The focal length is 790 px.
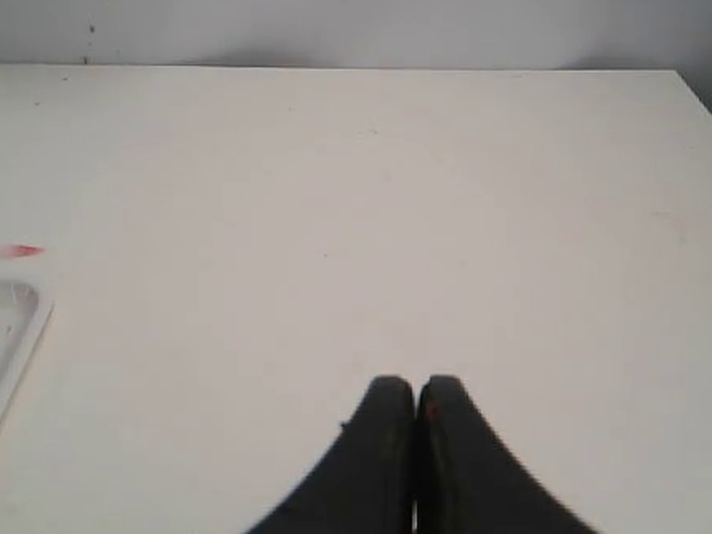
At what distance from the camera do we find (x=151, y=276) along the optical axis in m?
0.45

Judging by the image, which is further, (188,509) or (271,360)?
(271,360)

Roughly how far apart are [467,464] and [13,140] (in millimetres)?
579

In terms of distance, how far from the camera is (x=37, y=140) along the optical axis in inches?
23.32

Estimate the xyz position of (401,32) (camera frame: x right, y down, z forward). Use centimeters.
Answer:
(4.1, -20.8, 69.9)

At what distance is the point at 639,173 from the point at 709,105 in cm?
24.0

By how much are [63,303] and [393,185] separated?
222 millimetres

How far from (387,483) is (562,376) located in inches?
12.35

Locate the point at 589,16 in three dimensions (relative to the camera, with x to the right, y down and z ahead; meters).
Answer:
(0.205, -0.219, 0.681)

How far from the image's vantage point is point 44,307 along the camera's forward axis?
42.3 cm

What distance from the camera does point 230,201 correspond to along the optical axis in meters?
0.52

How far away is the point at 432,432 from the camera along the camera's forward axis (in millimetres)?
97

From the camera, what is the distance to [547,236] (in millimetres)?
482

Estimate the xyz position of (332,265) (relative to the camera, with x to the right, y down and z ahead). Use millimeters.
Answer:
(-13, -1, 460)

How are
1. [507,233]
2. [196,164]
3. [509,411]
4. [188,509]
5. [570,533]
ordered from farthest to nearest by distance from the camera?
1. [196,164]
2. [507,233]
3. [509,411]
4. [188,509]
5. [570,533]

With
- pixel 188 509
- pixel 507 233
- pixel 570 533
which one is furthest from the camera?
pixel 507 233

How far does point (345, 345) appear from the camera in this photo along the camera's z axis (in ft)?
1.31

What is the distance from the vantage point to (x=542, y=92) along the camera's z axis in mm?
669

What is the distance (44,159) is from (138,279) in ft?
0.56

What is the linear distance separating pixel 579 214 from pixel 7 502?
1.172ft

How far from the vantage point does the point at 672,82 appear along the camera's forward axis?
68.6 centimetres

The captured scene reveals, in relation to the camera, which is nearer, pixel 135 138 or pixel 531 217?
pixel 531 217

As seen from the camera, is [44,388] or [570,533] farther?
[44,388]
